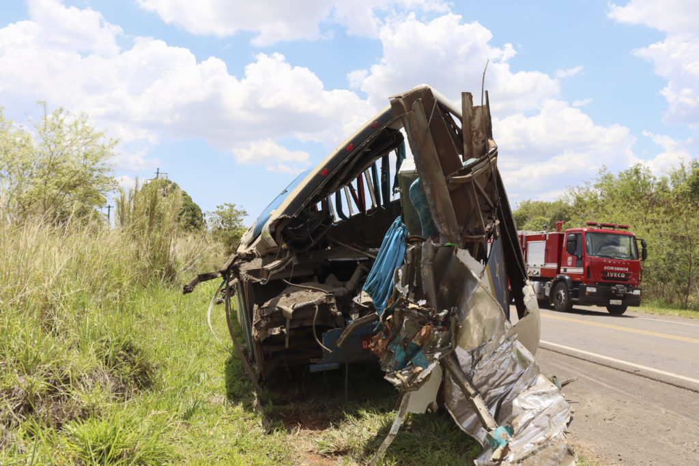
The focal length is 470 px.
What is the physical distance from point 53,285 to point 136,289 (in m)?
1.91

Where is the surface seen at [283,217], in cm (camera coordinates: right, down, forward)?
(-61, -14, 438)

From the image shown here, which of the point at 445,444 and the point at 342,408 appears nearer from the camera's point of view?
the point at 445,444

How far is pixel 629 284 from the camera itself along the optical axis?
46.5 ft

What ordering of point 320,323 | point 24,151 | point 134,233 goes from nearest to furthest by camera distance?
1. point 320,323
2. point 134,233
3. point 24,151

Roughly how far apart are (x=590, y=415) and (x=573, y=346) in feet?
11.3

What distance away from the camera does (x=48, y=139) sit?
2467 centimetres

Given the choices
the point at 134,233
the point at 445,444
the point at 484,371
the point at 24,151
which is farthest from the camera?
the point at 24,151

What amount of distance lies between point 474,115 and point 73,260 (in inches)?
175

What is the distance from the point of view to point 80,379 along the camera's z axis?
3.85m

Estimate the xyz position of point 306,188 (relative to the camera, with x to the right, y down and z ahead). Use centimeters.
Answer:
(-40, -41, 438)

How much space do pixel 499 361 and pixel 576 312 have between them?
13525mm

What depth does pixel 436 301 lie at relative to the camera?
10.0 ft

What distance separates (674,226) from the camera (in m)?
17.1

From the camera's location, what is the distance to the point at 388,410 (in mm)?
4246

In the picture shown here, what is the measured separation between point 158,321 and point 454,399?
14.7 feet

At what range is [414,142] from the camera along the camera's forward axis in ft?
10.3

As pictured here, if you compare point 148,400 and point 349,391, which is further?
point 349,391

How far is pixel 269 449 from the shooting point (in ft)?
11.7

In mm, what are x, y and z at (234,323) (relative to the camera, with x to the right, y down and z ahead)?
(-2106, 1650, 8594)

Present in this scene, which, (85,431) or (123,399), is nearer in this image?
(85,431)

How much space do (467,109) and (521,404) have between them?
1.92m

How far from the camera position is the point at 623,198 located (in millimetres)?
27766
